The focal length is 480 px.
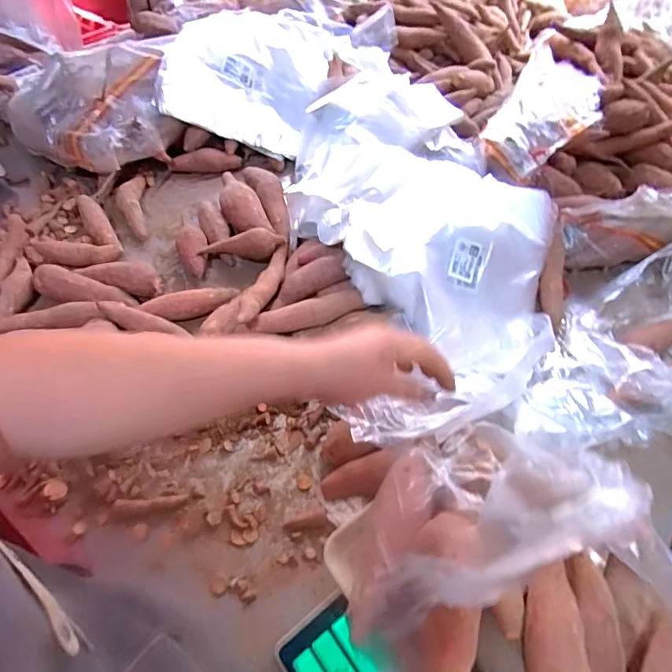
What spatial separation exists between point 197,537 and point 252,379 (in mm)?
272

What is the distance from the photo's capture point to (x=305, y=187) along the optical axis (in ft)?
2.492

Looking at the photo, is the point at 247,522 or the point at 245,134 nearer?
the point at 247,522

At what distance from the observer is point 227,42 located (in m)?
0.933

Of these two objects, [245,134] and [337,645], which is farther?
[245,134]

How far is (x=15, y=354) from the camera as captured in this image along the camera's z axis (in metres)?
0.304

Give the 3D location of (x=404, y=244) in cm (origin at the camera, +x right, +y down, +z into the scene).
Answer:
(9.6, -12.8, 66.2)

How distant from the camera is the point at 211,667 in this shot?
0.449m

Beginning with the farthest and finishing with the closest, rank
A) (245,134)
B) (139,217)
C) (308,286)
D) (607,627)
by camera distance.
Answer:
(245,134) → (139,217) → (308,286) → (607,627)

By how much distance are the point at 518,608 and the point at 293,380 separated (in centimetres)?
24.6

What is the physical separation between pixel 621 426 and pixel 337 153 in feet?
1.805

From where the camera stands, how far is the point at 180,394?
1.128ft

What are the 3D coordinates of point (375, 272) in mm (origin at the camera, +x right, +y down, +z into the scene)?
(55, -88, 661)

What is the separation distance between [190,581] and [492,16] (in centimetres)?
127.0

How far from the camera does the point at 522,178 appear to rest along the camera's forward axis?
2.452 feet

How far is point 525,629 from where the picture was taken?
1.165ft

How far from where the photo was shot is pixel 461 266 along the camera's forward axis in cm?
67.8

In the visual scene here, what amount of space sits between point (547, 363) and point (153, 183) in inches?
29.80

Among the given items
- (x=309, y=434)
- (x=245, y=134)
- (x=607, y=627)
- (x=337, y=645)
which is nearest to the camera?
(x=607, y=627)

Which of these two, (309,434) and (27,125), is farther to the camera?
(27,125)

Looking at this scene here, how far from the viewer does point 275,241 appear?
2.465 feet

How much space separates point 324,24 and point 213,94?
14.01 inches

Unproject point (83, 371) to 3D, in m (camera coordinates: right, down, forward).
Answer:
(-0.170, 0.024, 0.321)
